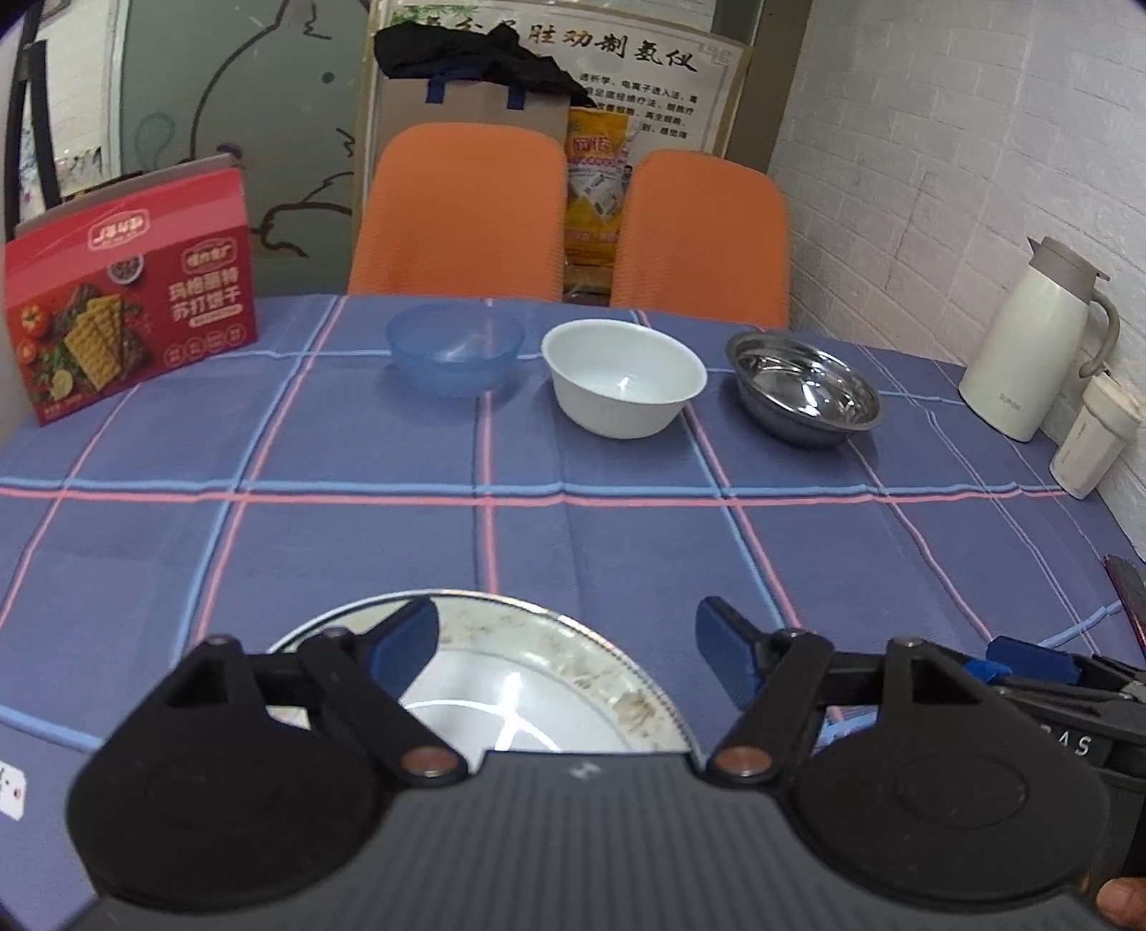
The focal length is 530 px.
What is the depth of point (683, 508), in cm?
32.8
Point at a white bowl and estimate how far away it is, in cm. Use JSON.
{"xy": [621, 377], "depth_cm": 41.3}
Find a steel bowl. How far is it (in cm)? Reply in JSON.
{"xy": [801, 389], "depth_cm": 44.0}
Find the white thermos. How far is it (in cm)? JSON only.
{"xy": [1032, 340], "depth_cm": 46.4}
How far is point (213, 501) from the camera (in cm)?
25.7
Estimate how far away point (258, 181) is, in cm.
109.0
